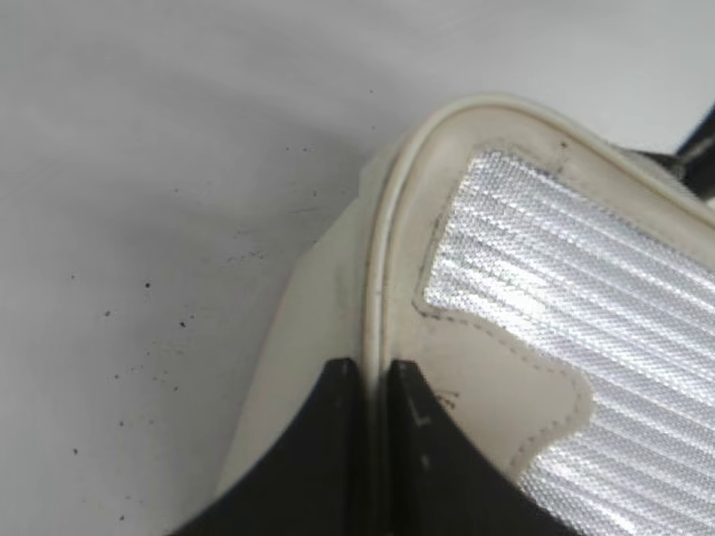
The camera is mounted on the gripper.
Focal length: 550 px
Estimate how far from the lens the point at (x=255, y=495) is. (in m) Looks like 0.070 metres.
Estimate how far from the lens the point at (x=5, y=217) is. (in m) Looks like 0.220 metres.
Estimate how far from the lens the point at (x=91, y=377) is. (in m) Looks like 0.219 metres.
Estimate how far from the lens the point at (x=368, y=105) is. (in m) Looks like 0.263 metres.
